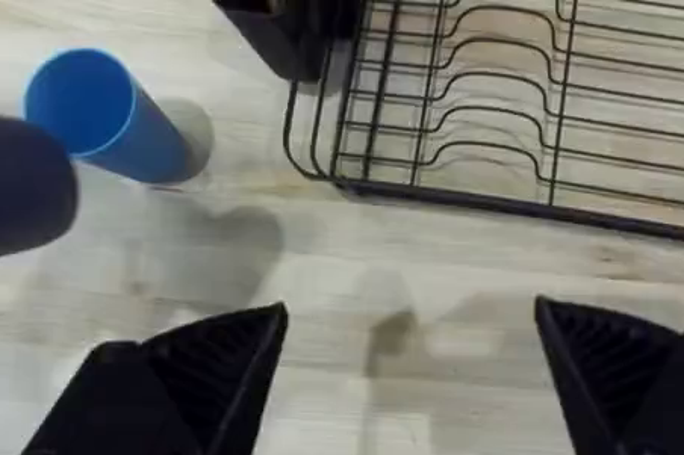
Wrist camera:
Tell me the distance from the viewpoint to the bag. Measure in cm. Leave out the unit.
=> Bag not visible
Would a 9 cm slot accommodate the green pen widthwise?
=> No green pen visible
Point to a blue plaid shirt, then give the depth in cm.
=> Not in this picture
Point to the rack, then give the depth in cm.
=> [563, 123], 45.5 cm
